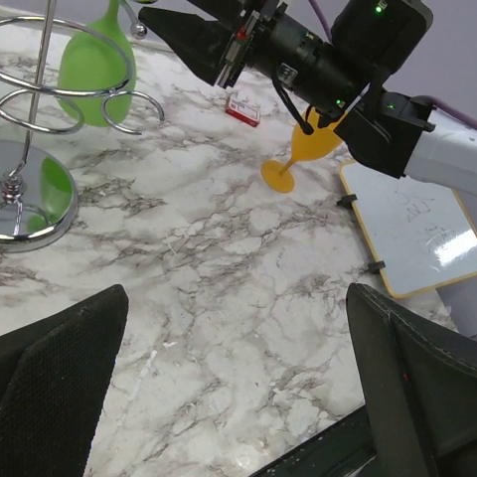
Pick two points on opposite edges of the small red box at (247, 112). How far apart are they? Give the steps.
Physical span ~ 7.1 cm
Edge pixels: (227, 102), (259, 119)
Apparent span = sqrt((259 - 227)**2 + (119 - 102)**2) = 36 px
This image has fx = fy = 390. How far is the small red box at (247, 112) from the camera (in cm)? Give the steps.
Distance from the camera = focal length * physical span / apparent span = 390 * 7.1 / 36 = 76.9 cm
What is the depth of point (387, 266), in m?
0.730
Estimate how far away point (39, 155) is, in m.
0.481
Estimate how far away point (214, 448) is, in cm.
44.8
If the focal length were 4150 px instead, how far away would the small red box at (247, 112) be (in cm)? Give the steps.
Distance from the camera = focal length * physical span / apparent span = 4150 * 7.1 / 36 = 818.5 cm
